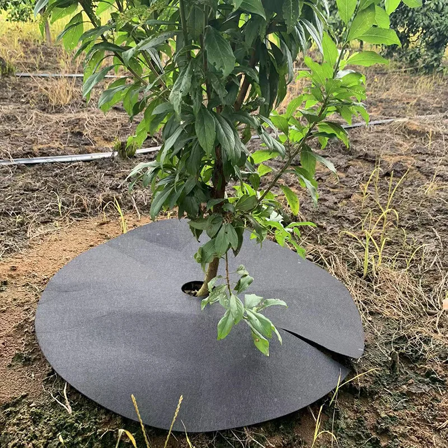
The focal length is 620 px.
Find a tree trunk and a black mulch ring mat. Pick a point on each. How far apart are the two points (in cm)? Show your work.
Tree trunk: pixel (214, 195), depth ≈ 146.8 cm
Black mulch ring mat: pixel (178, 343), depth ≈ 152.7 cm
Difference in the image plane ≈ 37.0 cm
Depth difference = 152.7 - 146.8 = 5.9 cm
Distance = √(difference in the image plane² + depth difference²) = √(37.0² + 5.9²) = 37.5 cm
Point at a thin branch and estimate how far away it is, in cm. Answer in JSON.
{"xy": [228, 274], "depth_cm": 149.4}
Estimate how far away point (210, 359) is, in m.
1.50
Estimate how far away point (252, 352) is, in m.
1.53
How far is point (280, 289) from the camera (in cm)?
174.0
